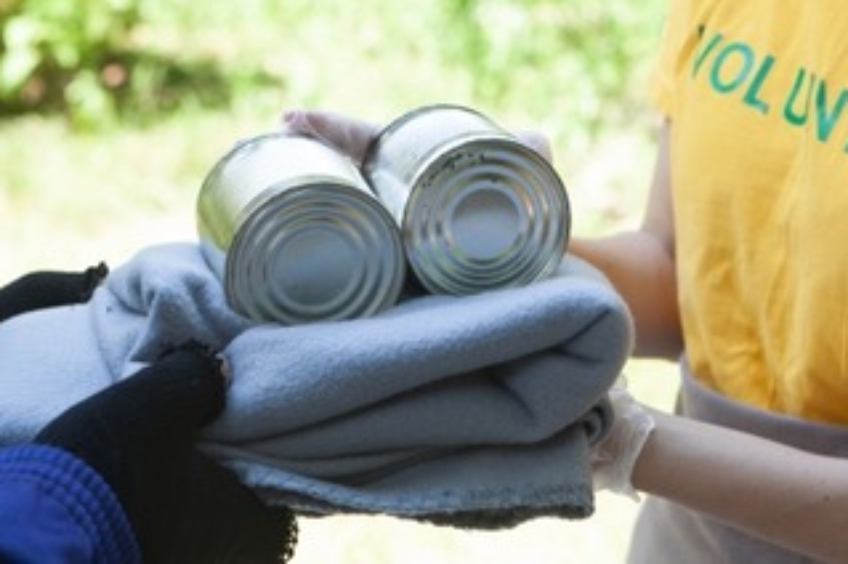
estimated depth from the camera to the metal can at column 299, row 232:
1.25m
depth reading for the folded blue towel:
1.21m
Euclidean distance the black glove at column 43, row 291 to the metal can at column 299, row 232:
0.20m
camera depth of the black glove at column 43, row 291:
1.40m
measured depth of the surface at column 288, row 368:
1.22m
